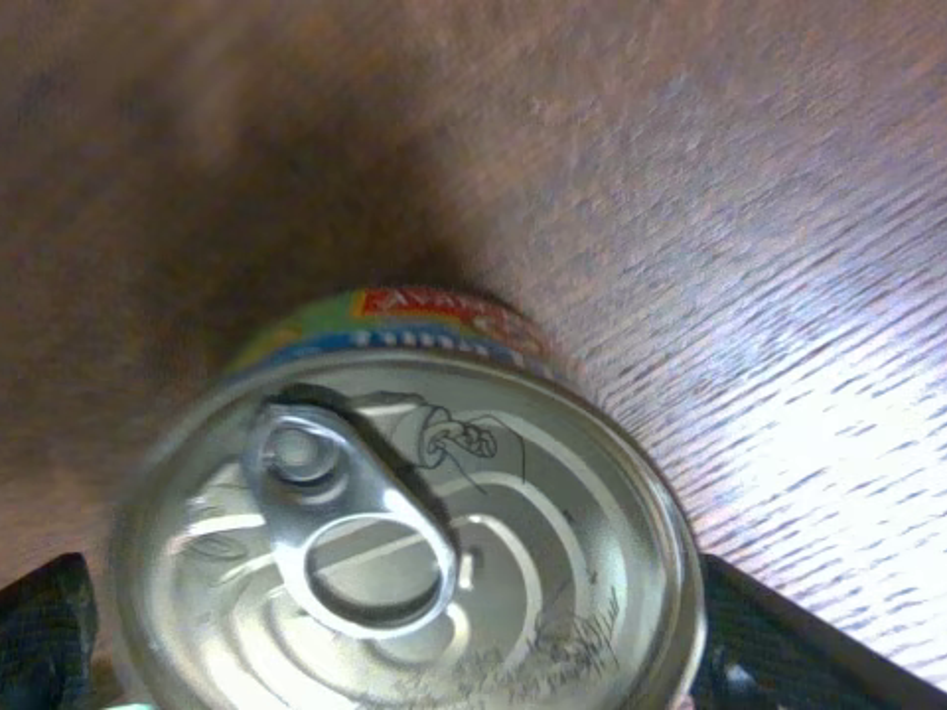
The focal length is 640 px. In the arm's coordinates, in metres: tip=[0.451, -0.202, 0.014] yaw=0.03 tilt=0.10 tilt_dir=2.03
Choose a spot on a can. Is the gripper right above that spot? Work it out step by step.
Can: at (397, 492)
Going straight down, the gripper lands at: (389, 588)
Offset right in the picture ~ 0.002 m
Offset up in the picture ~ 0.024 m
Picture right, in the arm's axes = (cos(yaw), sin(yaw)) = (cos(0.03), sin(0.03)) = (1.000, 0.030)
Picture up, in the arm's axes = (-sin(yaw), cos(yaw)) = (-0.030, 1.000)
Move = offset right * picture right + offset up * picture up = 0.002 * (1.000, 0.030) + 0.024 * (-0.030, 1.000) = (0.001, 0.024) m
Target = tip + move = (0.451, -0.202) + (0.001, 0.024) = (0.452, -0.178) m
Distance to move = sqrt(0.001**2 + 0.024**2) = 0.024 m
Lined up (within 0.02 m)? 0.024 >= 0.02, so no
